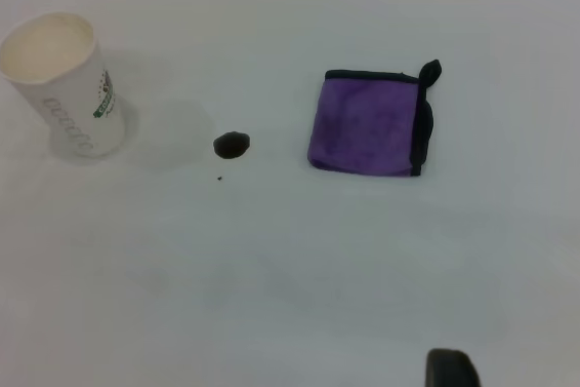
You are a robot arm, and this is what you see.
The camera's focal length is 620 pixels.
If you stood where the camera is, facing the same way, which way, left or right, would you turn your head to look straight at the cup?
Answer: Left.
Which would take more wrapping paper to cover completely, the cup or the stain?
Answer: The cup.
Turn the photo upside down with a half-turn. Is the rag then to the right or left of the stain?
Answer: Left.
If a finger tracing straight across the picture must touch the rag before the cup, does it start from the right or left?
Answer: Right.
